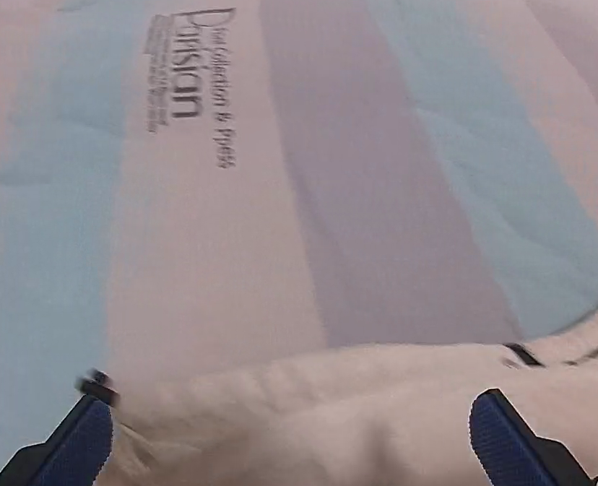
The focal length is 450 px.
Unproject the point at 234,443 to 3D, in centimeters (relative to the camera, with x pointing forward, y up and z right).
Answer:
(20.1, -9.8, -3.2)

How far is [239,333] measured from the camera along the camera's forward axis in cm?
26.5

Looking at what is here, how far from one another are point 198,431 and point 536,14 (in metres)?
0.74

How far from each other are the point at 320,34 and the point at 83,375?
41.3cm

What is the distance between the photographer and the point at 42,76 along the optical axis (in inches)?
15.54

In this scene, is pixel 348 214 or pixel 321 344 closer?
pixel 321 344

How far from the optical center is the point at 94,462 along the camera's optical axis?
88 mm

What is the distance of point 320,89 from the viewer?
406 mm

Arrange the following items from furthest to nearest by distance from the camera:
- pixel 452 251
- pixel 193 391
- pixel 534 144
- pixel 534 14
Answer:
pixel 534 14
pixel 534 144
pixel 452 251
pixel 193 391

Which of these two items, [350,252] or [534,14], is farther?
[534,14]

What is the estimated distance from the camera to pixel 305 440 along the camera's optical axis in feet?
0.66

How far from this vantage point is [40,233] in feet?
0.97

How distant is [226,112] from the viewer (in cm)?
38.3

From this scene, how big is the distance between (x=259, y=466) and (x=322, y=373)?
57 mm

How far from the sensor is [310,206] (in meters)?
0.33

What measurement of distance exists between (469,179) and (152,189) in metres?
0.26

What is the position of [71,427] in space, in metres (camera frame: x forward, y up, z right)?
(0.082, -0.040, -0.050)

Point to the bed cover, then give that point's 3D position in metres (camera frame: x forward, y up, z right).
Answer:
(222, 209), at (0.324, 0.025, -0.056)
